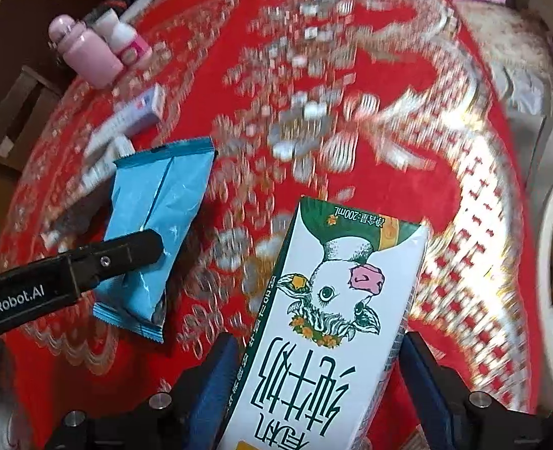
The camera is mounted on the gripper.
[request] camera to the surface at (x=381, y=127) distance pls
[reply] 0.182 metres.
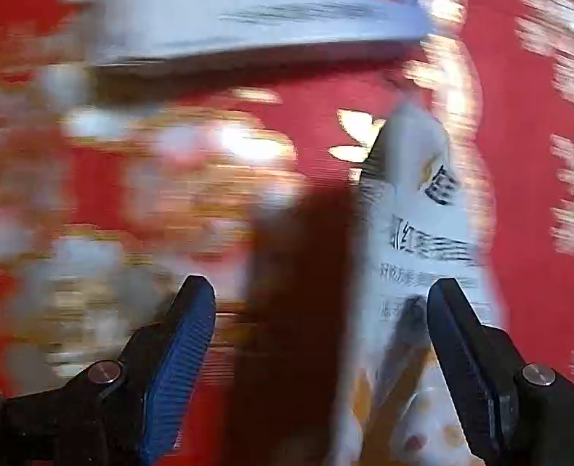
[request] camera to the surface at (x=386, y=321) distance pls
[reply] 0.111 metres.
